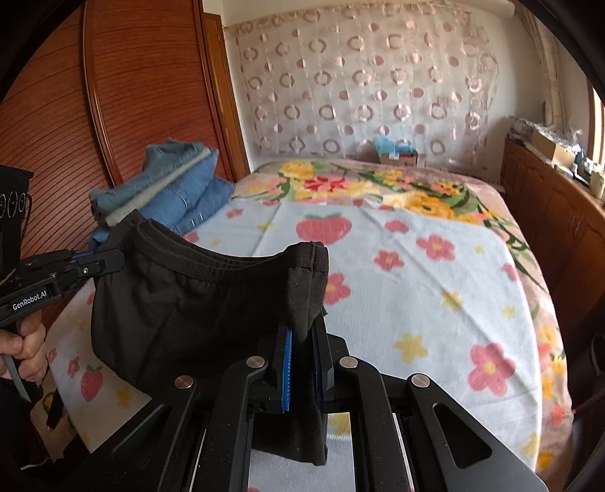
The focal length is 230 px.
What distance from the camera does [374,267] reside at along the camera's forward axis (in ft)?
0.862

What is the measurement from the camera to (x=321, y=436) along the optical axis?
0.092 metres

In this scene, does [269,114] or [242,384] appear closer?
[242,384]

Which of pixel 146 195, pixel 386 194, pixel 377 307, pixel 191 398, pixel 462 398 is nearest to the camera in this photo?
pixel 191 398

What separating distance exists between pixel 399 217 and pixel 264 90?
209.6 centimetres

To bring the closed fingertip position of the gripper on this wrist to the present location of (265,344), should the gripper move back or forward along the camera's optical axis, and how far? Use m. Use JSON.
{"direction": "back", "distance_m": 0.038}

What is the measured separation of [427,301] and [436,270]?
52 millimetres

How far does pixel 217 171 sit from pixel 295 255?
129.9 cm

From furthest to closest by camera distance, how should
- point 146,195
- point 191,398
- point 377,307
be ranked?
point 146,195 → point 377,307 → point 191,398

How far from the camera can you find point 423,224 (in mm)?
313

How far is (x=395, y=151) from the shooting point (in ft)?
5.205

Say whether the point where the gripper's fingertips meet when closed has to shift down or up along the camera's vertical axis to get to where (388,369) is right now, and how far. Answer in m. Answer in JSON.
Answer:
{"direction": "down", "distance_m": 0.055}

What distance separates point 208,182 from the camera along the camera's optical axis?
1.241 feet

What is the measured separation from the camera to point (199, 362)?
14.8cm

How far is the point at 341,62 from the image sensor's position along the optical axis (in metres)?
1.369

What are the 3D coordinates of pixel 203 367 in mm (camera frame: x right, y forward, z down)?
(-71, 144, 78)

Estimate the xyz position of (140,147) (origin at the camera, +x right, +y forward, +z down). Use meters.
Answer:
(-0.683, 0.728, -0.470)

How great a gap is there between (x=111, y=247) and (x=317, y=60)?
2073 mm

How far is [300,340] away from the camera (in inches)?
4.03

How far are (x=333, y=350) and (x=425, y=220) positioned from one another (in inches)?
12.07

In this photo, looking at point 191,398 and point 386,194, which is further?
point 386,194

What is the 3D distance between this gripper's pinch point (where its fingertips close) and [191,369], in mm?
97

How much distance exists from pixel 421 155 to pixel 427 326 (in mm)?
1923

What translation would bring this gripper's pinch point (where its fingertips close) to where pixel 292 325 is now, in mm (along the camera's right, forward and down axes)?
(-6, -25, -6)

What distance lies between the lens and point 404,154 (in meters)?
1.548

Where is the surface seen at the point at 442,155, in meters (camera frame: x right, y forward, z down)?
(1.167, 1.550, -0.856)

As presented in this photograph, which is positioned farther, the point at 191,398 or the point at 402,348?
the point at 402,348
